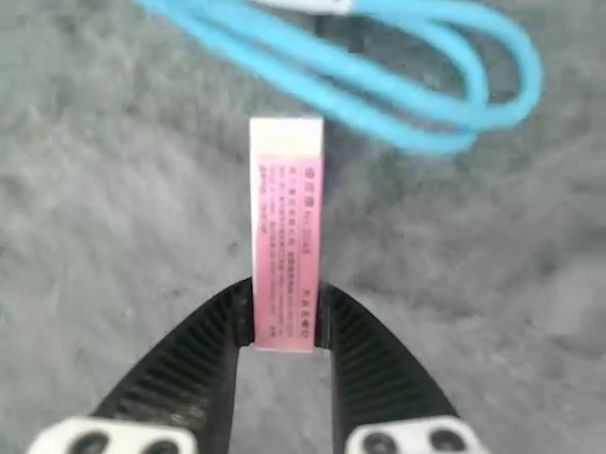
What's the camera depth reading for point (1, 60) in mm? Number only. -> 123
What's the distance from my viewpoint to the pink tag at (286, 228) in mm? Number only. -> 111
Is the separation between point (281, 303) and the camera under 60 mm? (yes/no) -> No
